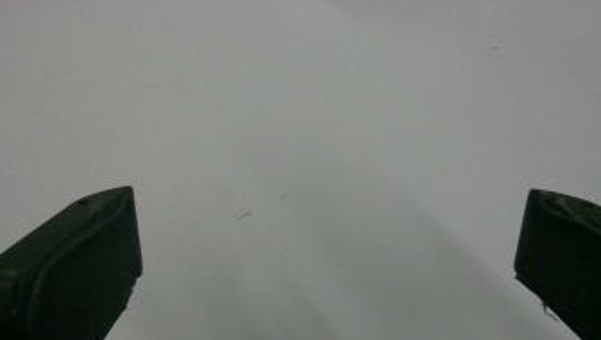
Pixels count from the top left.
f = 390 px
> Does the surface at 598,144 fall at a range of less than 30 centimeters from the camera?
yes
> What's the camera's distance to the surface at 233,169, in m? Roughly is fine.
Around 0.19 meters.
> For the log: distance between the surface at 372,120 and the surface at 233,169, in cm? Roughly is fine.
They're about 8 centimeters apart.
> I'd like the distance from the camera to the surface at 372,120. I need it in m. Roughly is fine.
It's 0.21 meters away.
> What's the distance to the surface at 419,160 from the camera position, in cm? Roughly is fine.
Depth: 19 centimeters.
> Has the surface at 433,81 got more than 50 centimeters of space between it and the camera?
no
